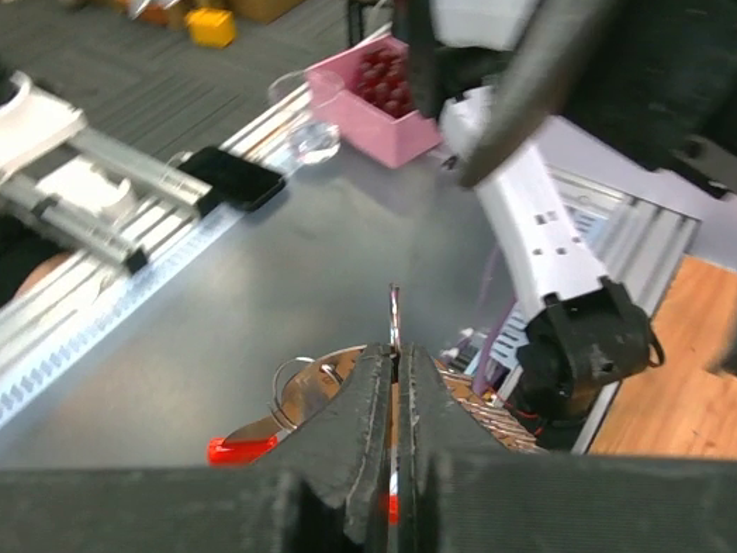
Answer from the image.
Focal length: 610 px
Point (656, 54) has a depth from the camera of 0.168 m.
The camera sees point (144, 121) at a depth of 2.329 m.
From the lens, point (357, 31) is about 1.711 m away.
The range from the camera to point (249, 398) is 0.574 m.
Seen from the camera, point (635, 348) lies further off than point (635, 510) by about 0.400 m.
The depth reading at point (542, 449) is 0.516 m.
